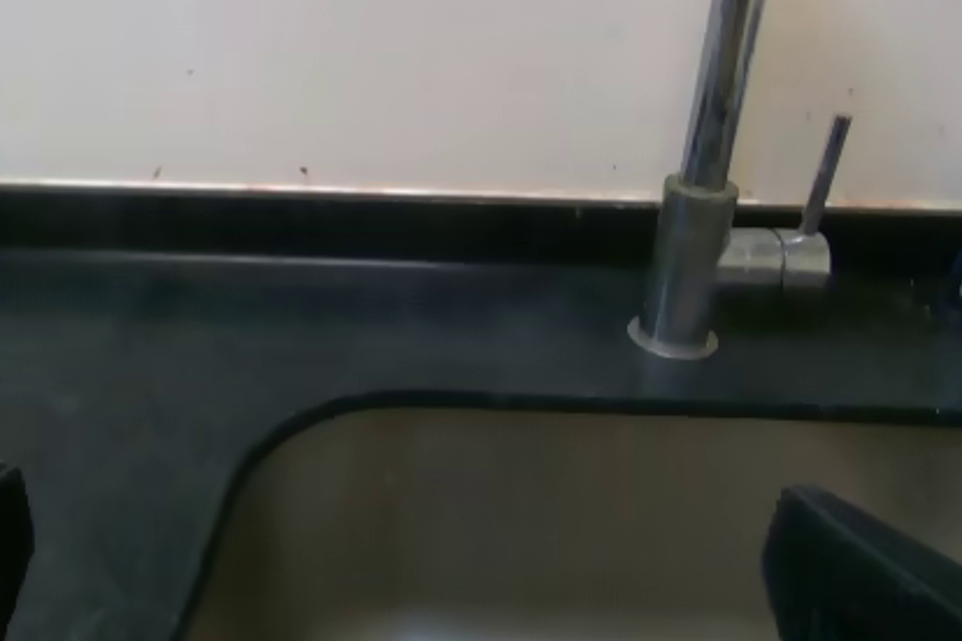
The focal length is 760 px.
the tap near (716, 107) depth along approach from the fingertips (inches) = 11
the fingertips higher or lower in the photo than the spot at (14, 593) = higher
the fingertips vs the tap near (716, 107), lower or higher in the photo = lower
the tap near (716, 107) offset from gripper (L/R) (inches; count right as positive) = 6
